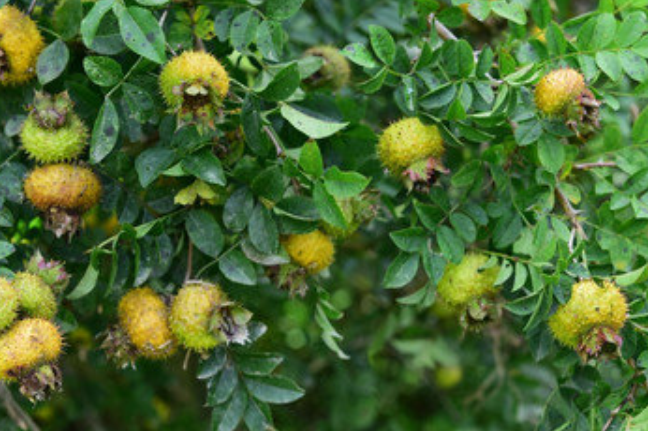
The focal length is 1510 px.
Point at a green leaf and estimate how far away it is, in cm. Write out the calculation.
Pixel: (309, 122)
Edge pixels: (281, 113), (339, 130)
Size in pixels = √((339 - 281)² + (130 - 113)²) = 60 px
Actual size ≈ 2.6 cm
Depth = focal length × actual size / size in pixels = 1510 × 2.6 / 60 = 65.4 cm
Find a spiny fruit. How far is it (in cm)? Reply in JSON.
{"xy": [27, 356], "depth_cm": 62.7}
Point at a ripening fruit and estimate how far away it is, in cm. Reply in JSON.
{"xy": [2, 45], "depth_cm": 65.9}
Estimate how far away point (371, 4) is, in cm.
79.7
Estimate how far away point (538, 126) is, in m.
0.659
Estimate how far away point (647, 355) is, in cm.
64.9
